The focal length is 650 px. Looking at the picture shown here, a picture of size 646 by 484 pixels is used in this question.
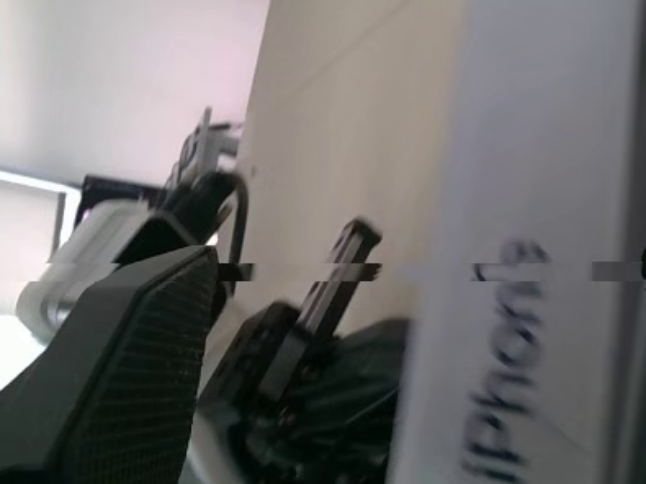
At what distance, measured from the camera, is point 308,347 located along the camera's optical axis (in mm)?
203

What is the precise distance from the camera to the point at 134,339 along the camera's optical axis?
72mm

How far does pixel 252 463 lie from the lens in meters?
0.200

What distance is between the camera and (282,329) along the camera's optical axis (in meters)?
0.200

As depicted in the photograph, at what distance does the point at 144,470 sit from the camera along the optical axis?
0.076 meters

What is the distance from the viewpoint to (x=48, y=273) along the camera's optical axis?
0.665 feet

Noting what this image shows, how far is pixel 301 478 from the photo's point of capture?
195 mm

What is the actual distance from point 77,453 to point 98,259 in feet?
0.495

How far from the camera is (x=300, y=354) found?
201 mm

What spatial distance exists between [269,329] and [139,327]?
12.8 centimetres

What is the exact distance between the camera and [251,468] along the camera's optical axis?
20.0 centimetres

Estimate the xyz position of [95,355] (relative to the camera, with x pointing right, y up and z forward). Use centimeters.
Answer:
(-2.3, -1.1, 6.7)

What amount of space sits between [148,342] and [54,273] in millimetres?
141

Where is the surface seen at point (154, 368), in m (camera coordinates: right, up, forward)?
(-0.019, -0.015, 0.077)

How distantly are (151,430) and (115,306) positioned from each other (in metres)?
0.015

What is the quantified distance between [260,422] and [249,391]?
10 millimetres

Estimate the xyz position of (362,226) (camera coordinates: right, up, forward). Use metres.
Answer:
(0.015, 0.006, 0.247)
